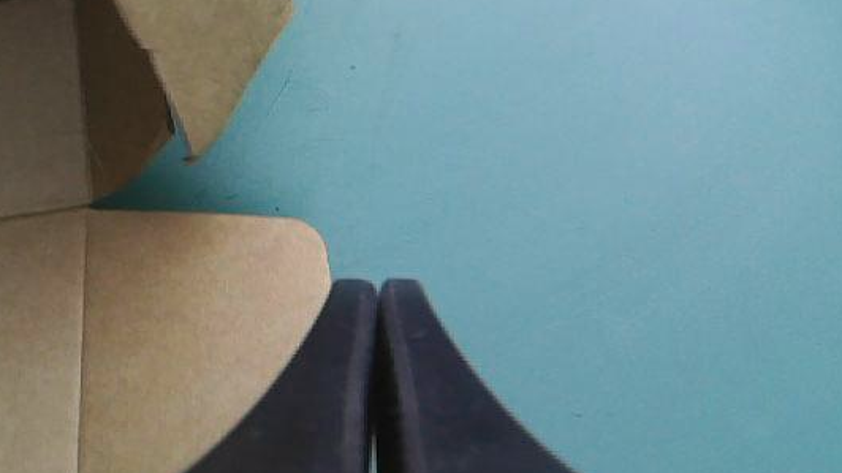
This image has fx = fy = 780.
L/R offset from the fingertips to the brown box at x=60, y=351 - Left 0.117 m
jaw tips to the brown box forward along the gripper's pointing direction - 0.145 m
